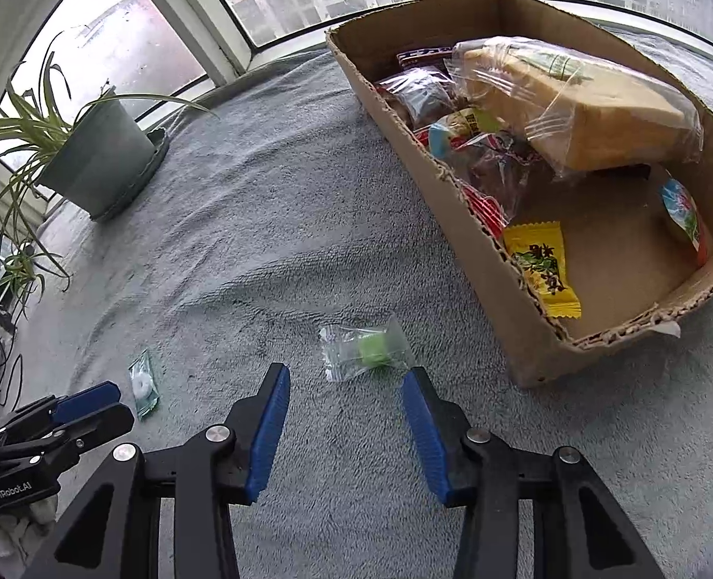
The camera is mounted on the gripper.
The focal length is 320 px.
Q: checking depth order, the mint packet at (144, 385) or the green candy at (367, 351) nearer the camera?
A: the green candy
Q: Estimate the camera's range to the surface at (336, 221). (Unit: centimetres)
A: 17.4 cm
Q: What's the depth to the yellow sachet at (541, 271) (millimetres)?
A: 110 mm
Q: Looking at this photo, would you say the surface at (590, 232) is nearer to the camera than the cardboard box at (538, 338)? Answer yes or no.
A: no
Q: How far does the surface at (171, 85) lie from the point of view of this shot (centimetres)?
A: 34.6 cm
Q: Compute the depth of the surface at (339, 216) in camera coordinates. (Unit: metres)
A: 0.175 m
